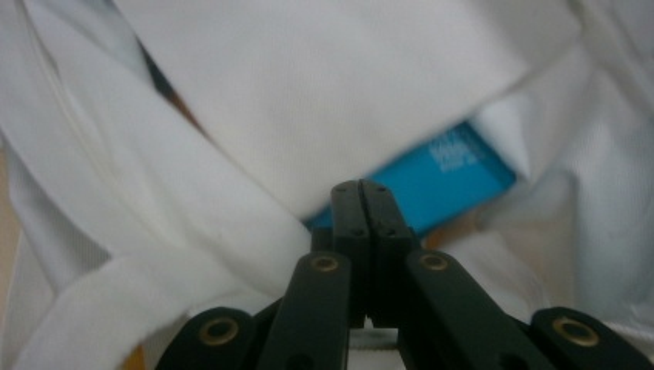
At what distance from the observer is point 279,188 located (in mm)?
134

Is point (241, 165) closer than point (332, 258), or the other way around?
point (332, 258)

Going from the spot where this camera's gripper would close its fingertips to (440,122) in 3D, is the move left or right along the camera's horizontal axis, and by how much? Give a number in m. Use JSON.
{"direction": "right", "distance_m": 0.038}

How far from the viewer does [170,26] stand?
146 millimetres

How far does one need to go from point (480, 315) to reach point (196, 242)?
0.309ft

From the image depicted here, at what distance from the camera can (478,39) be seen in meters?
0.16

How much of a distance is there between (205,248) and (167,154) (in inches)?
1.45

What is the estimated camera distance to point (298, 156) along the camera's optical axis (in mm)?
136

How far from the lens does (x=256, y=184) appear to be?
0.427ft

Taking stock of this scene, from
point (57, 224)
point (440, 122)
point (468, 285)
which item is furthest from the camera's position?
point (440, 122)

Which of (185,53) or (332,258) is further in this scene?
(185,53)

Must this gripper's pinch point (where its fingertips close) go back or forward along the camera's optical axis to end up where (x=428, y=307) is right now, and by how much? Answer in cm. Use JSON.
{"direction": "back", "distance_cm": 5.5}

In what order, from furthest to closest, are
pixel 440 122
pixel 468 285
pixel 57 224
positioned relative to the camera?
pixel 440 122, pixel 57 224, pixel 468 285

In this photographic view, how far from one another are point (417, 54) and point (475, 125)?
0.138 ft

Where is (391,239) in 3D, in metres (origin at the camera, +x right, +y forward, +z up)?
(0.014, 0.072, -0.012)

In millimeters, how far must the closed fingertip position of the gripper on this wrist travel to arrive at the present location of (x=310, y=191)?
28

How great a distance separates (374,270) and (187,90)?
0.11 m

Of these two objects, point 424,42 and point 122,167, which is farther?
point 424,42

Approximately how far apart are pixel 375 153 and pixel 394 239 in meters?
0.07

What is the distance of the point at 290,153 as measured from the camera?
0.445 feet

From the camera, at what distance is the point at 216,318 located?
5.5 cm

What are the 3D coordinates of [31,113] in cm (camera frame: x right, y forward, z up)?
(-9.6, 10.9, 2.3)

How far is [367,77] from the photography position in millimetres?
145

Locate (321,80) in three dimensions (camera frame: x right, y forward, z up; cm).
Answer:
(-0.2, 14.2, 4.4)

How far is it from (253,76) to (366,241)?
0.10 meters

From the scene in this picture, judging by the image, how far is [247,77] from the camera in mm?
141

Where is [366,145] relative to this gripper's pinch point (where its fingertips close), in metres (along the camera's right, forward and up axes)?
(0.007, 0.023, 0.022)
